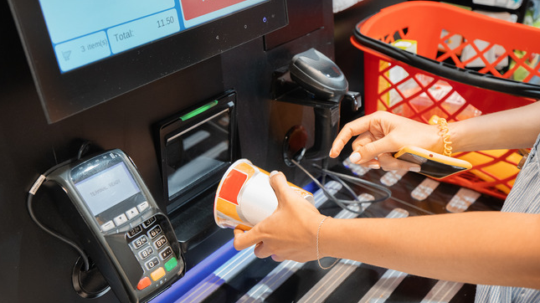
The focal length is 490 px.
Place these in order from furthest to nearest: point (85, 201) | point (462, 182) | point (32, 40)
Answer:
point (462, 182), point (85, 201), point (32, 40)

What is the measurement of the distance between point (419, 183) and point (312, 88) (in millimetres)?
388

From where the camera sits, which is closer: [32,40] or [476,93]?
[32,40]

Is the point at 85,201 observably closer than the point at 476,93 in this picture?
Yes

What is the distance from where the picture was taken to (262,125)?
909mm

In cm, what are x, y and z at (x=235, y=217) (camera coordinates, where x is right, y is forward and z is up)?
(-5, 71, -10)

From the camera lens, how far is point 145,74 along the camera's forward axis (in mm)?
586

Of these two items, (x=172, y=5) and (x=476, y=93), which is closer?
(x=172, y=5)

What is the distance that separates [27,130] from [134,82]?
0.45ft

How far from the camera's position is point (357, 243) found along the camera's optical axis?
1.88ft

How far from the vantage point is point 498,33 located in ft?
3.59

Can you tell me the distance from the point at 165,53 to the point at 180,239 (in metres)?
0.31

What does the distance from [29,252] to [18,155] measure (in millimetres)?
136

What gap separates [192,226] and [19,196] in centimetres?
29

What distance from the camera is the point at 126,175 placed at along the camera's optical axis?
0.63 meters

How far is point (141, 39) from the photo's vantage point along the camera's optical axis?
1.88ft

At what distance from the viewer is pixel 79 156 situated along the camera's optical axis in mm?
619

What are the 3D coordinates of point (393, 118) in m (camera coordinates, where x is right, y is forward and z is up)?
(0.20, 0.81, 0.05)

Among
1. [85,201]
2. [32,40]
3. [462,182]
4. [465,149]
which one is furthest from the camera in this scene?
[462,182]

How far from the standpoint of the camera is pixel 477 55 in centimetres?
112

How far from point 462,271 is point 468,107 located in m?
0.75

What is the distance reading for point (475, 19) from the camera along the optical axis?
1.11 m

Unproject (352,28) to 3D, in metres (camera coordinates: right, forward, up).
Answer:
(0.19, 1.15, 0.28)
